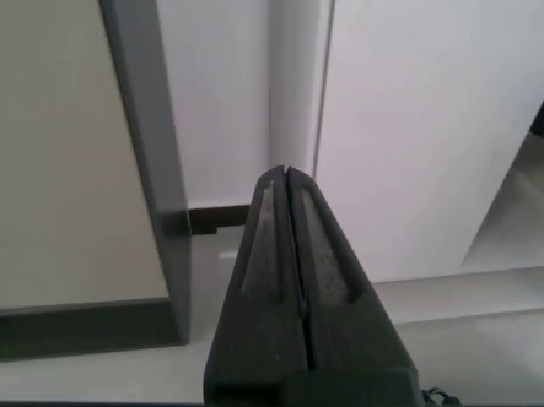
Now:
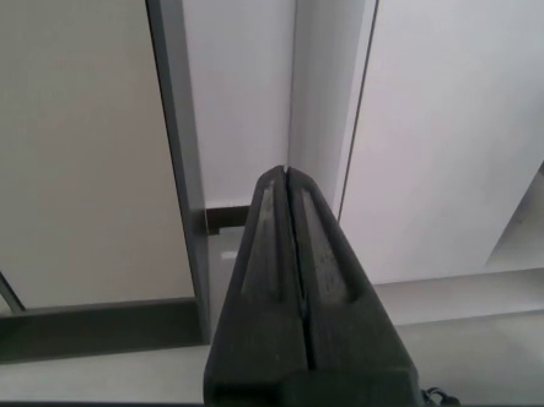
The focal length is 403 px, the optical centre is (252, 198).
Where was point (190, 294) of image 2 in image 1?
[165, 295]
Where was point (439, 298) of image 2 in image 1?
[419, 299]
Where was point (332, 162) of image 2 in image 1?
[300, 161]
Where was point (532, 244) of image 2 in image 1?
[510, 244]
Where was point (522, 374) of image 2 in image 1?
[501, 375]
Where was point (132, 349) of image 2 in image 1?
[109, 350]
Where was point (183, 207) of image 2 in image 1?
[151, 207]
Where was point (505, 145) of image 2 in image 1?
[473, 144]
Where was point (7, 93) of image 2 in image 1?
out of view
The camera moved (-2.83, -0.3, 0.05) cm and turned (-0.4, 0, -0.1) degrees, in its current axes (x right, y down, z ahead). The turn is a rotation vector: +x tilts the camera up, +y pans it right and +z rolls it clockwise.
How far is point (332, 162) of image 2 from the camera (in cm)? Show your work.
Match in image 1: (300, 161)
Lens distortion: small
Corrected for the turn = (300, 161) rotated by (0.4, 0, 0.1) degrees = (300, 158)
Disparity in x = 300 − 332 = -32 px
Pixels from centre = 300 − 252 = 48 px
Depth = (focal length × move right − pixels from centre × move ahead) ÷ disparity = (403 × (-2.83) − 48 × 0.05) ÷ (-32) = (-1140.49 − 2.4) ÷ (-32) = -1142.89 ÷ (-32) = 35.7 cm
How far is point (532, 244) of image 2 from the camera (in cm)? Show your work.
Match in image 1: (510, 244)
Lens distortion: small
Corrected for the turn = (510, 244) rotated by (0.4, 0, 0.1) degrees = (510, 242)
Disparity in x = 510 − 532 = -22 px
Pixels from centre = 510 − 252 = 258 px
Depth = (focal length × move right − pixels from centre × move ahead) ÷ disparity = (403 × (-2.83) − 258 × 0.05) ÷ (-22) = (-1140.49 − 12.9) ÷ (-22) = -1153.39 ÷ (-22) = 52.4 cm
